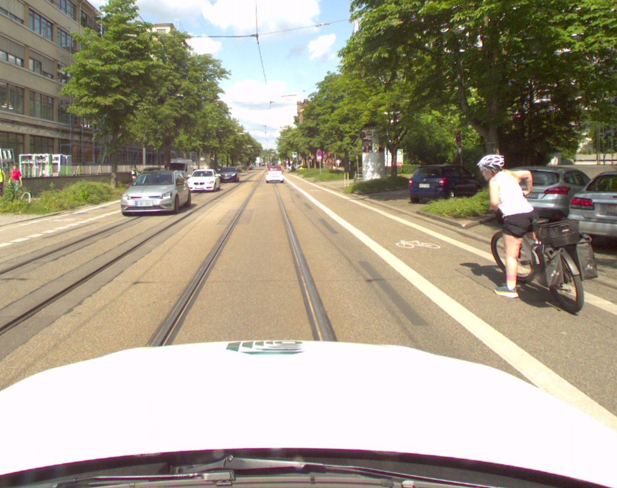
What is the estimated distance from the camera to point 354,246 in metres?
8.95

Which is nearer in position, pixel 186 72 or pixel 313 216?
pixel 313 216

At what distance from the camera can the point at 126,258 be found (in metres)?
7.75

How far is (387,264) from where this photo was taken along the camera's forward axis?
24.3 feet

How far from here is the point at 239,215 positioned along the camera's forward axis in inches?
576

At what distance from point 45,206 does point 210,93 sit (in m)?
21.1

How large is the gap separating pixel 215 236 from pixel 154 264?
2867 mm

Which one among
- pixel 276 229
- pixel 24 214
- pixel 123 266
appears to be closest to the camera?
pixel 123 266

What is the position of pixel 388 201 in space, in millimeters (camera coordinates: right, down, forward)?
(3265, -1803, 19981)

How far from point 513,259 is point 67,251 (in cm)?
728

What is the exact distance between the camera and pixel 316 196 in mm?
23488

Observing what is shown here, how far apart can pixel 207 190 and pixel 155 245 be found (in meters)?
19.3

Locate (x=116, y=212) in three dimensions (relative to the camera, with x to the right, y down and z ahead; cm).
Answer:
(-682, -106, 1595)

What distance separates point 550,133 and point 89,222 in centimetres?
1921

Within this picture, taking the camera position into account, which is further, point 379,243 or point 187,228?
point 187,228

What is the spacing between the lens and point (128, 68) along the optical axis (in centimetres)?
2315

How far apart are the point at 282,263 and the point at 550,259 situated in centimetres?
360

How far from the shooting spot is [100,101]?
22027 mm

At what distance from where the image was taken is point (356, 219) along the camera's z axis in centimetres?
1359

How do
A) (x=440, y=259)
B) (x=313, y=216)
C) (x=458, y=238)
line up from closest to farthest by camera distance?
(x=440, y=259) → (x=458, y=238) → (x=313, y=216)

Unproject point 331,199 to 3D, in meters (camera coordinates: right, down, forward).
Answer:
(1.02, -2.09, 21.87)

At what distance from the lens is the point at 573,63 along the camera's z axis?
17.4 metres

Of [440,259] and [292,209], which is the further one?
[292,209]
